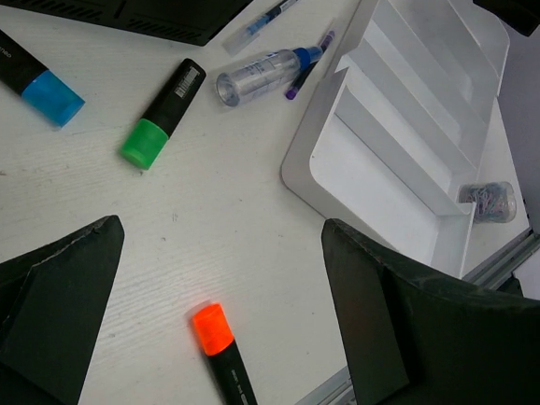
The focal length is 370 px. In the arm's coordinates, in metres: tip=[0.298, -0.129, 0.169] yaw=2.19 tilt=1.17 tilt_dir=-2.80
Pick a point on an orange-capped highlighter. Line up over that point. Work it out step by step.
Orange-capped highlighter: at (210, 325)
Spot straight below the gripper: (119, 240)
Error right in the picture: about 0.073 m
Error up in the picture: about -0.065 m
Picture right, in the arm's axes = (cos(yaw), sin(yaw)) = (cos(2.19), sin(2.19)) = (-0.580, 0.814)
Picture up, in the arm's axes = (-sin(yaw), cos(yaw)) = (-0.814, -0.580)
Move = error right * picture right + error up * picture up = 0.073 * (-0.580, 0.814) + (-0.065) * (-0.814, -0.580) = (0.011, 0.097) m
Target = tip + move = (0.298, -0.129) + (0.011, 0.097) = (0.309, -0.032) m
Length of the move = sqrt(0.011^2 + 0.097^2) = 0.098 m
Lined up to begin with (within 0.02 m)? 0.098 >= 0.02, so no
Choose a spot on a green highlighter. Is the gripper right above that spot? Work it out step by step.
Green highlighter: at (146, 141)
Spot straight below the gripper: (119, 240)
Error right in the picture: about 0.010 m
Error up in the picture: about 0.074 m
Picture right, in the arm's axes = (cos(yaw), sin(yaw)) = (cos(2.19), sin(2.19)) = (-0.580, 0.814)
Picture up, in the arm's axes = (-sin(yaw), cos(yaw)) = (-0.814, -0.580)
Move = error right * picture right + error up * picture up = 0.010 * (-0.580, 0.814) + 0.074 * (-0.814, -0.580) = (-0.066, -0.035) m
Target = tip + move = (0.298, -0.129) + (-0.066, -0.035) = (0.232, -0.164) m
Length of the move = sqrt((-0.066)^2 + (-0.035)^2) = 0.075 m
Lined up (within 0.02 m)? 0.075 >= 0.02, so no
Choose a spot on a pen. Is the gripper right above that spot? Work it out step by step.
Pen: at (248, 34)
Spot straight below the gripper: (119, 240)
Error right in the picture: about 0.107 m
Error up in the picture: about 0.202 m
Picture right, in the arm's axes = (cos(yaw), sin(yaw)) = (cos(2.19), sin(2.19)) = (-0.580, 0.814)
Picture up, in the arm's axes = (-sin(yaw), cos(yaw)) = (-0.814, -0.580)
Move = error right * picture right + error up * picture up = 0.107 * (-0.580, 0.814) + 0.202 * (-0.814, -0.580) = (-0.226, -0.030) m
Target = tip + move = (0.298, -0.129) + (-0.226, -0.030) = (0.072, -0.159) m
Length of the move = sqrt((-0.226)^2 + (-0.030)^2) = 0.228 m
Lined up (within 0.02 m)? 0.228 >= 0.02, so no
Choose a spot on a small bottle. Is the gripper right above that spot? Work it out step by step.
Small bottle: at (269, 73)
Spot straight below the gripper: (119, 240)
Error right in the picture: about 0.117 m
Error up in the picture: about 0.154 m
Picture right, in the arm's axes = (cos(yaw), sin(yaw)) = (cos(2.19), sin(2.19)) = (-0.580, 0.814)
Picture up, in the arm's axes = (-sin(yaw), cos(yaw)) = (-0.814, -0.580)
Move = error right * picture right + error up * picture up = 0.117 * (-0.580, 0.814) + 0.154 * (-0.814, -0.580) = (-0.193, 0.006) m
Target = tip + move = (0.298, -0.129) + (-0.193, 0.006) = (0.105, -0.123) m
Length of the move = sqrt((-0.193)^2 + 0.006^2) = 0.193 m
Lined up (within 0.02 m)? 0.193 >= 0.02, so no
